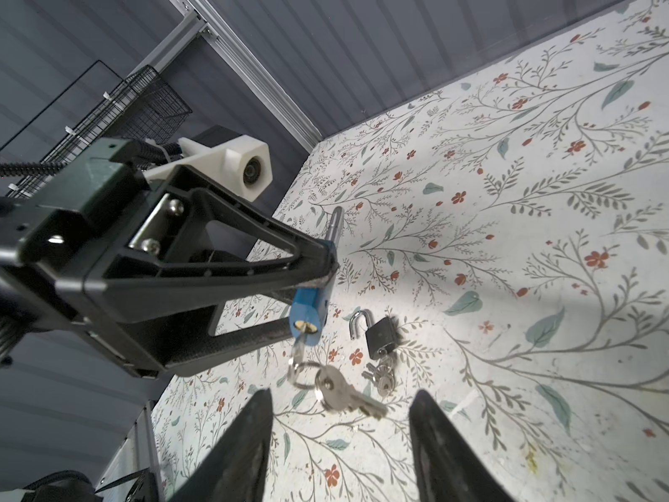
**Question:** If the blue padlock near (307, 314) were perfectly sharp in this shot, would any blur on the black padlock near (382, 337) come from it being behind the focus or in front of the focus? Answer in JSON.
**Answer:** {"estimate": "behind the focus"}

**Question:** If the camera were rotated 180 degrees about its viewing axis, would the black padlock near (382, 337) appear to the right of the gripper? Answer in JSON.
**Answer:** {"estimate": "no"}

